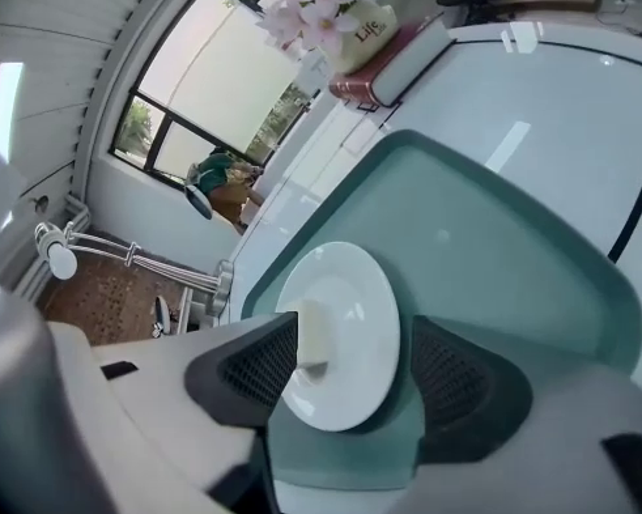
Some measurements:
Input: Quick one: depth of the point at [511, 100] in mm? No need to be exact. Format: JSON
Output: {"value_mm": 81}
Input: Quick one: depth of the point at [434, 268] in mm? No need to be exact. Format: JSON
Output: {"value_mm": 117}
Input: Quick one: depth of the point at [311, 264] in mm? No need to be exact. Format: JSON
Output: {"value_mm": 206}
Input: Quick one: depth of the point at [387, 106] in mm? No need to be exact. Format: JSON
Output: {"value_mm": 201}
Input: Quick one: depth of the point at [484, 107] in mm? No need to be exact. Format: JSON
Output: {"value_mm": 102}
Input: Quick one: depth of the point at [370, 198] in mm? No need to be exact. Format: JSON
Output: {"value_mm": 185}
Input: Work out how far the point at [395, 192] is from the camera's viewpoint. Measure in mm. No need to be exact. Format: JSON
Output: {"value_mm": 161}
